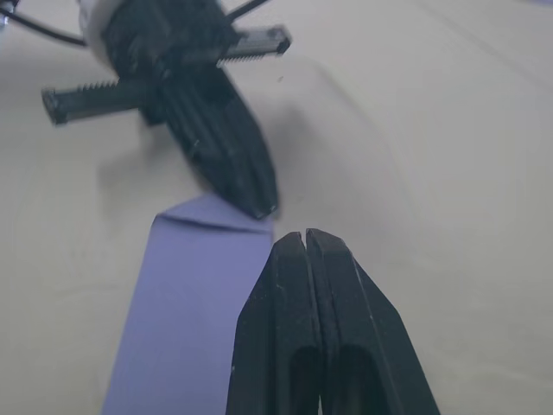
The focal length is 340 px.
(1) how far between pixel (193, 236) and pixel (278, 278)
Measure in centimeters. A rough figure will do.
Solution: 9 cm
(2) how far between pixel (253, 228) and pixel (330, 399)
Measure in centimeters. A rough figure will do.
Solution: 10 cm
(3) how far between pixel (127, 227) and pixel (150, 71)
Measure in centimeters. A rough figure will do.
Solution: 8 cm
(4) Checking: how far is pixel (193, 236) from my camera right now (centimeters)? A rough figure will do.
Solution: 15 cm
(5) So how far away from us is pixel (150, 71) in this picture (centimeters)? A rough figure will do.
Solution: 15 cm
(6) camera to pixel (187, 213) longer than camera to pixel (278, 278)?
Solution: Yes
